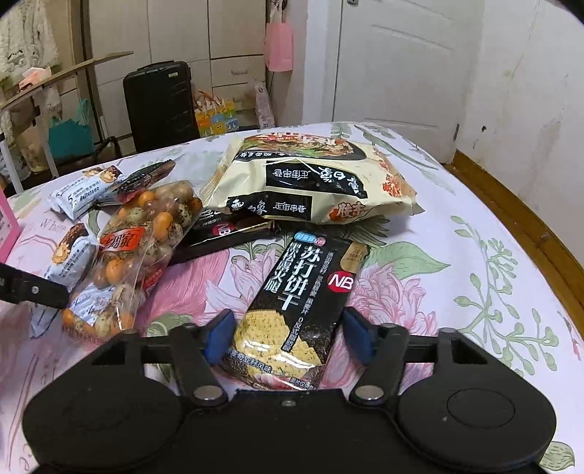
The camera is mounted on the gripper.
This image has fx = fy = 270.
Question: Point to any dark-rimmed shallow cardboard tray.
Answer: can't see any dark-rimmed shallow cardboard tray

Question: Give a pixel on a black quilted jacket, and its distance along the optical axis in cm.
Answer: no black quilted jacket visible

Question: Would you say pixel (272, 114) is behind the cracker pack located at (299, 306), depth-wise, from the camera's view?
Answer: yes

